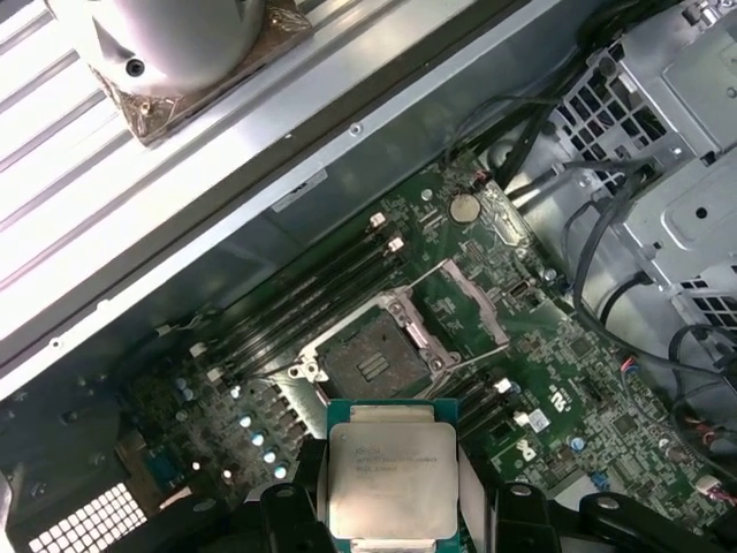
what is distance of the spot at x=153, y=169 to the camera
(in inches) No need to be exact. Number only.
14
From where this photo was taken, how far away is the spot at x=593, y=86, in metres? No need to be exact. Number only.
0.27
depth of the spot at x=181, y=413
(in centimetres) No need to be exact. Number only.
31
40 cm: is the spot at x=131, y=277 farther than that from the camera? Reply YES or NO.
NO.
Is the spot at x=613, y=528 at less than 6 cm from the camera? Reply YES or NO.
NO.
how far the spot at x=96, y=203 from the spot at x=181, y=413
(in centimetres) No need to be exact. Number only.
18
